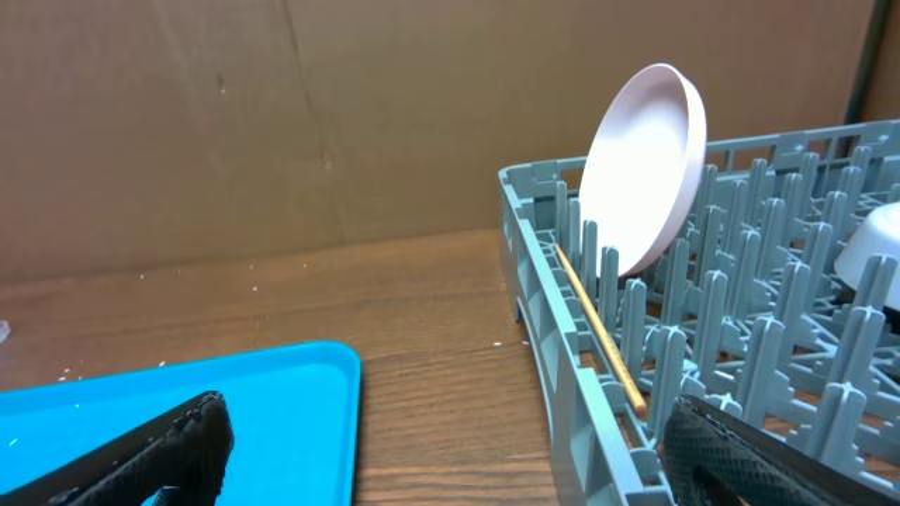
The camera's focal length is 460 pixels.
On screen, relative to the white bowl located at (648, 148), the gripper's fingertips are lower.
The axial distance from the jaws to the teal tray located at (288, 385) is 23 centimetres.
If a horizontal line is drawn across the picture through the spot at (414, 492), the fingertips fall above it.
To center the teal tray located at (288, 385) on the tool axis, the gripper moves 13 centimetres to the left and 19 centimetres down.
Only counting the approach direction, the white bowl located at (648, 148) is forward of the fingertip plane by 33 centimetres.
